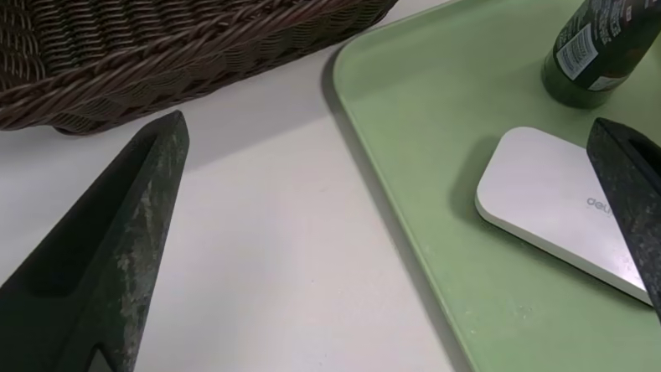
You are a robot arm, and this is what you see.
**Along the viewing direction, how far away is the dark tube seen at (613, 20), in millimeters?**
262 millimeters

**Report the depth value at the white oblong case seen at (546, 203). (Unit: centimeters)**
29.1 centimeters

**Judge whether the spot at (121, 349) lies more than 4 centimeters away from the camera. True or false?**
true

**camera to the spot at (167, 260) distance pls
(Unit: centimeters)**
32.2 centimeters

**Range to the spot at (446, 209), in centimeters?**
32.2 centimeters

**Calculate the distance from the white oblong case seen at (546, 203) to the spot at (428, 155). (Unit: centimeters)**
7.6 centimeters

